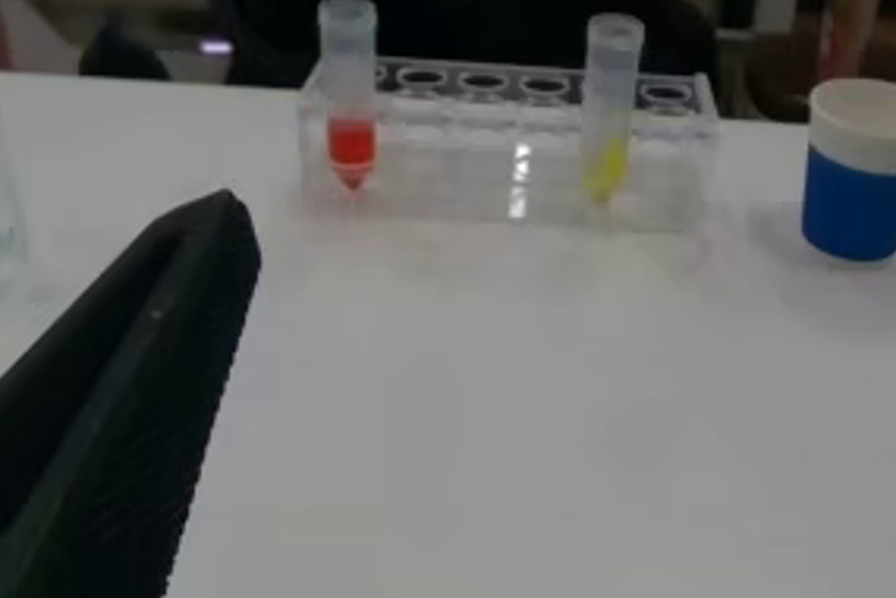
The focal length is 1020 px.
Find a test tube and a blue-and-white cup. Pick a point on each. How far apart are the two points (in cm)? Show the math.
Test tube: pixel (614, 29), depth ≈ 56.8 cm
Blue-and-white cup: pixel (878, 121), depth ≈ 58.1 cm
Gap across the image ≈ 15.8 cm
Depth gap = 58.1 − 56.8 = 1.3 cm
Straight-line distance = √(gap across the image² + depth gap²) = √(15.8² + 1.3²) = 15.9 cm
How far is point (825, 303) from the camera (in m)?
0.566
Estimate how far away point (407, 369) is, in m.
0.496
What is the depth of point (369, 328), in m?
0.521
